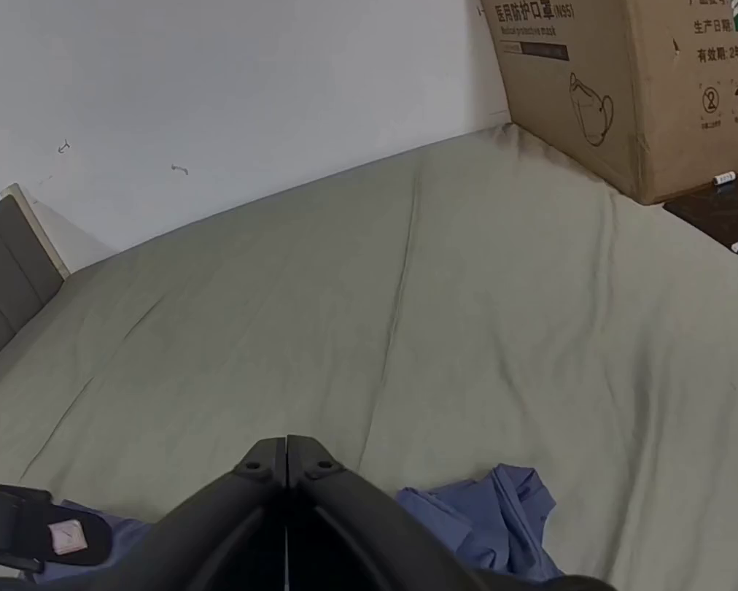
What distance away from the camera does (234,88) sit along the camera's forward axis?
3.110 feet

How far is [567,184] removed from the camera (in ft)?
2.158

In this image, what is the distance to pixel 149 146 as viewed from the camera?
100.1 cm

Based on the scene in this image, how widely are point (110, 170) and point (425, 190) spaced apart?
916mm

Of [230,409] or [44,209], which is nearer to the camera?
[230,409]

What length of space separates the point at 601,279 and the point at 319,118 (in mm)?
824

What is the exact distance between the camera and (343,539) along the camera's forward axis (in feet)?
0.233

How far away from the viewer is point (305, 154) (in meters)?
1.066

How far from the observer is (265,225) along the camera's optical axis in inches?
35.49

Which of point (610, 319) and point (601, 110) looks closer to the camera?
point (610, 319)

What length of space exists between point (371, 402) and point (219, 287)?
426mm

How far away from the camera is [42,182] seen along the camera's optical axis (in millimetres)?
1005

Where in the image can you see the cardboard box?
(643,28)

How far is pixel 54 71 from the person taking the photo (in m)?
0.829

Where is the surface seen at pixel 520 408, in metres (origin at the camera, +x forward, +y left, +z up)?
(0.350, -0.137, -0.100)

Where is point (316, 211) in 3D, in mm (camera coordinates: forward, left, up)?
(875, 111, 180)

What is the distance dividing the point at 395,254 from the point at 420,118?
1.918 ft

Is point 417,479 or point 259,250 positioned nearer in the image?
point 417,479
